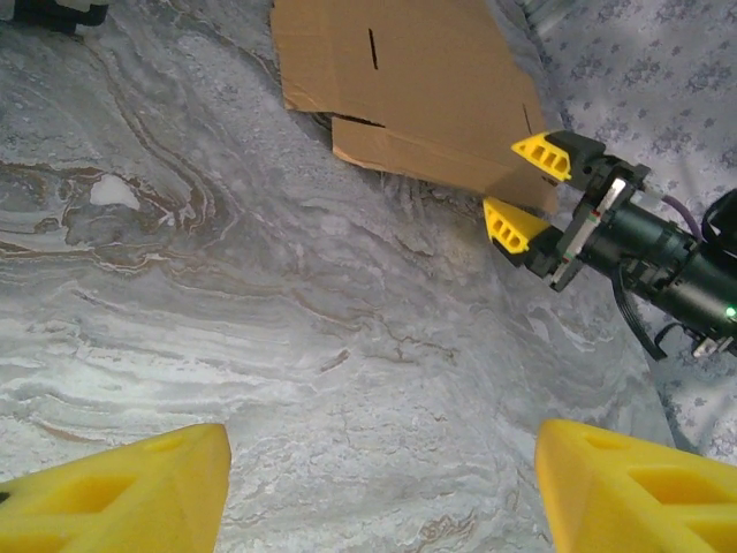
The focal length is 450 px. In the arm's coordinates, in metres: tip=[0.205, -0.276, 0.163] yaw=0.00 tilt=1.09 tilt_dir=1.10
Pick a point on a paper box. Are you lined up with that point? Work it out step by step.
Paper box: pixel (415, 81)
Where the gripper would land if it went straight down: (159, 474)
Gap right in the picture ≈ 0.141 m
Gap up in the picture ≈ 0.321 m
Picture right, in the arm's axes = (cos(yaw), sin(yaw)) = (cos(0.00), sin(0.00)) = (1.000, 0.000)
Picture up, in the arm's axes = (-sin(yaw), cos(yaw)) = (0.000, 1.000)
Move = gap right * picture right + gap up * picture up = 0.141 * (1.000, 0.000) + 0.321 * (0.000, 1.000) = (0.141, 0.321) m
Target = tip + move = (0.205, -0.276) + (0.141, 0.321) = (0.346, 0.045) m
Length of the move = sqrt(0.141^2 + 0.321^2) = 0.351 m
Lined up (within 0.02 m)? 0.351 >= 0.02, so no
